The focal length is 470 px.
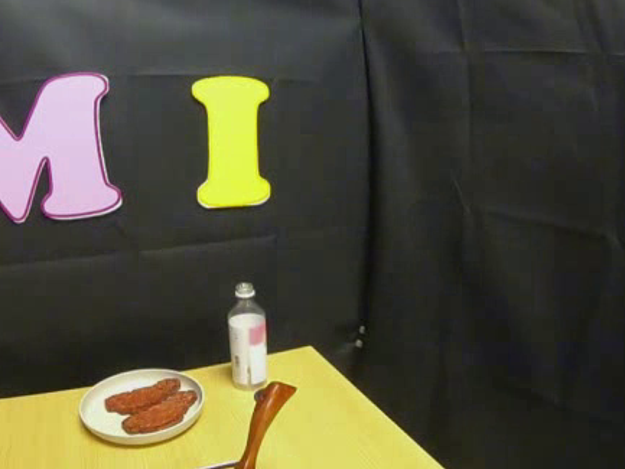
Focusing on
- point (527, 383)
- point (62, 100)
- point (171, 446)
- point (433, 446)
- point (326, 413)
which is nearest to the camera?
point (171, 446)

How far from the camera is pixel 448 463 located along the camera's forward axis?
97.7 cm

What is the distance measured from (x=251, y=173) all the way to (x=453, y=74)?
0.538m

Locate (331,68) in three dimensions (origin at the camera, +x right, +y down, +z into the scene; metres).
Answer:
(0.068, -0.458, 1.068)

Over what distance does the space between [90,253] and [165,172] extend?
234mm

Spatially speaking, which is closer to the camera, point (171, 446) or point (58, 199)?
point (171, 446)

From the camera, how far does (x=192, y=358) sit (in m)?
0.942

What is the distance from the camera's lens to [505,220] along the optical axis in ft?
2.995

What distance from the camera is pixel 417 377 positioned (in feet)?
3.491

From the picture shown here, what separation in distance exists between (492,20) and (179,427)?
1.095 m

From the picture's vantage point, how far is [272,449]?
22.07 inches

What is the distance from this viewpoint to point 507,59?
86.7cm

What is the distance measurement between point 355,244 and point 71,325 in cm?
69.4

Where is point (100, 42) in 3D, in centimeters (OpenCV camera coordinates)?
(-38.2, -44.9, 77.2)

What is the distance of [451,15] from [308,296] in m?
0.850

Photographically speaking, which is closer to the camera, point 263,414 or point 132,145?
point 263,414

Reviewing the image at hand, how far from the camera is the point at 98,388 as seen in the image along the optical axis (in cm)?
67.1

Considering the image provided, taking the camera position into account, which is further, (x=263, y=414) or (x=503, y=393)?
(x=503, y=393)

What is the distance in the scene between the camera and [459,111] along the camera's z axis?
0.968m

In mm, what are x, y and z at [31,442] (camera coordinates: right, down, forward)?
(-406, 350, 525)

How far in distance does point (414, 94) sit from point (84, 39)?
731mm

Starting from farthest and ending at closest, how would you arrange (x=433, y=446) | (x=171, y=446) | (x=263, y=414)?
(x=433, y=446) → (x=171, y=446) → (x=263, y=414)

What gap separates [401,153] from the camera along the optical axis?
1.088 metres
